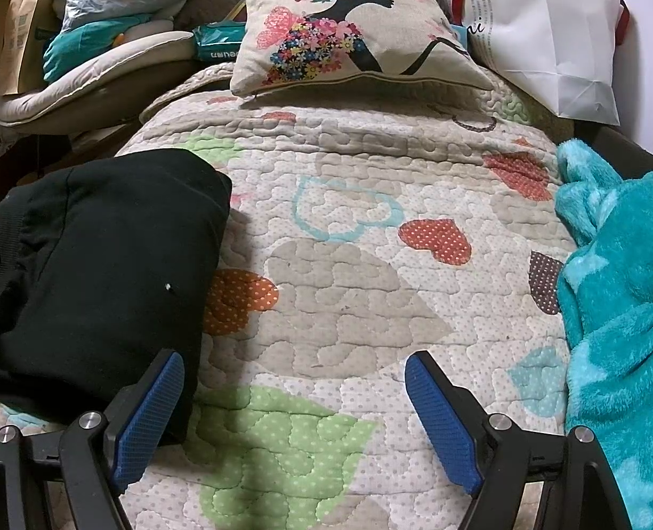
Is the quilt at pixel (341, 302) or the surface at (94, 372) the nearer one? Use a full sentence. Of the two, the quilt at pixel (341, 302) and the surface at (94, 372), the one nearest the camera is the surface at (94, 372).
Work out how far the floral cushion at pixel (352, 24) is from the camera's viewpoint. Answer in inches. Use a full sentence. The floral cushion at pixel (352, 24) appears at a camera distance of 14.4 inches.
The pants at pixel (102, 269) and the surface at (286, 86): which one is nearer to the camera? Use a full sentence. For the pants at pixel (102, 269) versus the surface at (286, 86), closer to the camera is the pants at pixel (102, 269).
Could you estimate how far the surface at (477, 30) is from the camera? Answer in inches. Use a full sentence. The camera is separated from the surface at (477, 30) by 18.2 inches.
